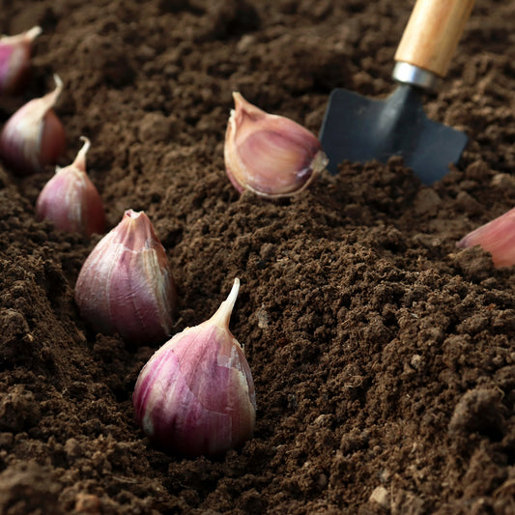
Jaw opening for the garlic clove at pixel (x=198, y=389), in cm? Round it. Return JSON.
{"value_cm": 3}
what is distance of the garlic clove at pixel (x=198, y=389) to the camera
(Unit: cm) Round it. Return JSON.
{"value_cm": 24}
